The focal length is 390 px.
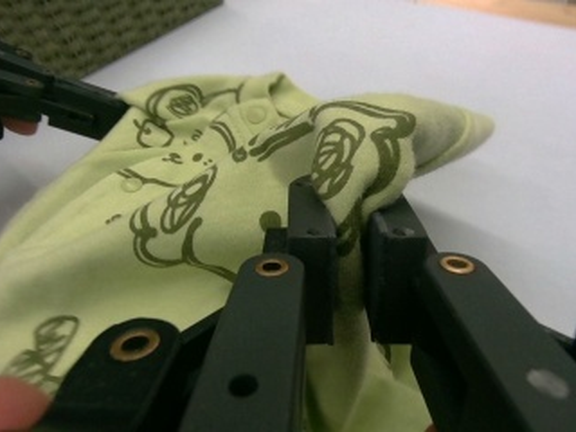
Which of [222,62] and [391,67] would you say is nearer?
[391,67]

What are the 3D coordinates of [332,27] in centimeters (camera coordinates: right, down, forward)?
(4.5, -19.0, 39.2)

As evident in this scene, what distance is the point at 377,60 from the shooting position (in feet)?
1.109

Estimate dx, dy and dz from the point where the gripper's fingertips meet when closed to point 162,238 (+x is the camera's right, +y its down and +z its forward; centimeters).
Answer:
(-5.9, 0.1, 2.8)

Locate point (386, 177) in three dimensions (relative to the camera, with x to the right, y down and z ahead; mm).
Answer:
(24, -9, 94)

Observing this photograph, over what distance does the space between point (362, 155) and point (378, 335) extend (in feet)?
0.140

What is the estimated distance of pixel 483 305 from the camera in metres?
0.062

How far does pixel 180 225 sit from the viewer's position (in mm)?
137

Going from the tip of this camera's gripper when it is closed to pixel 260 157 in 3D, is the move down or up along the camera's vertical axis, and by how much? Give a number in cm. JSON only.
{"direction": "up", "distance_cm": 2.6}

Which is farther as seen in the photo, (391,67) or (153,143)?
(391,67)

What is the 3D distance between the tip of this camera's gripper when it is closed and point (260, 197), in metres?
0.032

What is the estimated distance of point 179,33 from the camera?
429 mm

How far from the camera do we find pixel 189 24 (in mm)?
440

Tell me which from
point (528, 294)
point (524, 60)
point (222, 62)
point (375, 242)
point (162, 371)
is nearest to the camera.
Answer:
point (162, 371)

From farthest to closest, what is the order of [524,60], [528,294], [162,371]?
[524,60]
[528,294]
[162,371]

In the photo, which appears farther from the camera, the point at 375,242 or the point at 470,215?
the point at 470,215

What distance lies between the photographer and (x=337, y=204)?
9.4cm

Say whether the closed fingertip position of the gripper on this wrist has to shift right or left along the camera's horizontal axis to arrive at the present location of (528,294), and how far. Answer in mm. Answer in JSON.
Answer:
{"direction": "right", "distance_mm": 98}

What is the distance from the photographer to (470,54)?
0.325 m

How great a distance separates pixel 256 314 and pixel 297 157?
69 mm

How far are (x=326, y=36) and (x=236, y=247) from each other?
1.041 ft

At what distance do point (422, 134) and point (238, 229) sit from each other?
0.063 meters

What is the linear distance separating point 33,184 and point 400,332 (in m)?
0.296

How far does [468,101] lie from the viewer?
11.09 inches

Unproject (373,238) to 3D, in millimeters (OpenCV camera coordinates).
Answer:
(19, 5, 87)

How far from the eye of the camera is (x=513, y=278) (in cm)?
18.4

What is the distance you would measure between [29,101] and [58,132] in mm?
147
